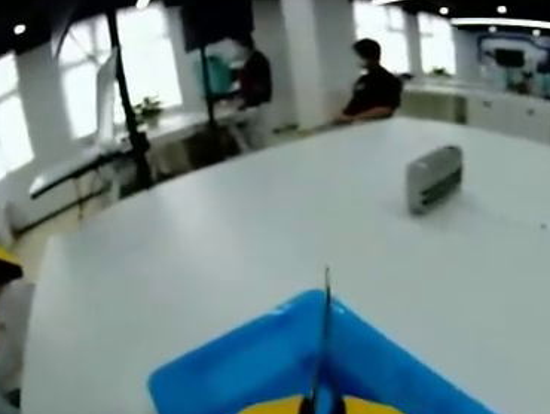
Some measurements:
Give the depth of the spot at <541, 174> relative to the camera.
43.8 cm.
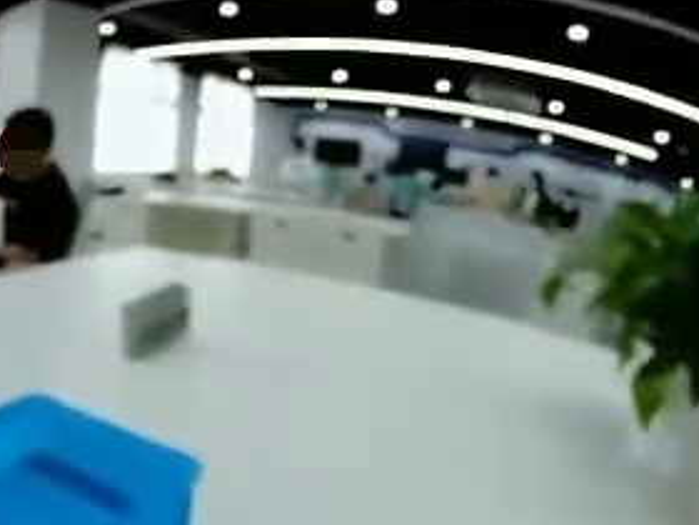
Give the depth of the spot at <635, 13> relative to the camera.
302.0 cm.
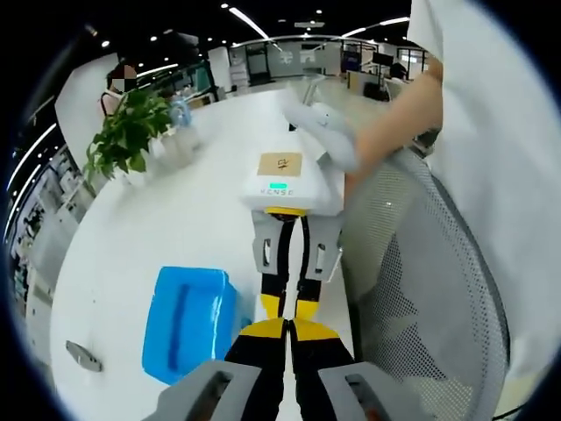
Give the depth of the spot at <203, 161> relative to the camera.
51.1 cm.
